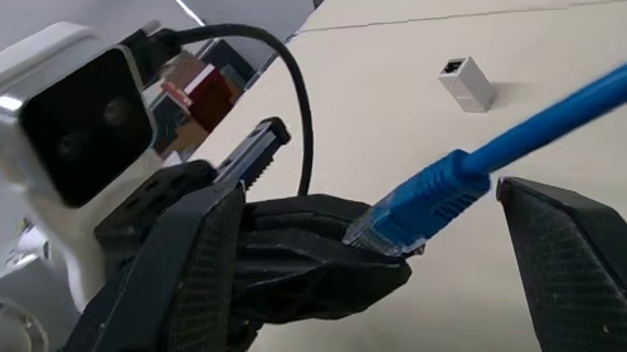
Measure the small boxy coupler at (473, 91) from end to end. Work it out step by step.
Real span: about 4.1 cm
Edge pixels: (449, 60), (487, 110)
Apparent span = sqrt((487 - 449)^2 + (110 - 60)^2) = 63 px
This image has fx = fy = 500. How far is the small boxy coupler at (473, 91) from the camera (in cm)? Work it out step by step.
Depth = focal length * real span / apparent span = 500 * 4.1 / 63 = 32.5 cm
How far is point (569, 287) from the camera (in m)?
0.074
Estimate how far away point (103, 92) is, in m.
0.161
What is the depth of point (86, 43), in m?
0.163
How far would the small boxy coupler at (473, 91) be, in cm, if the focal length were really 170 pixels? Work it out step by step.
Depth = focal length * real span / apparent span = 170 * 4.1 / 63 = 11.1 cm
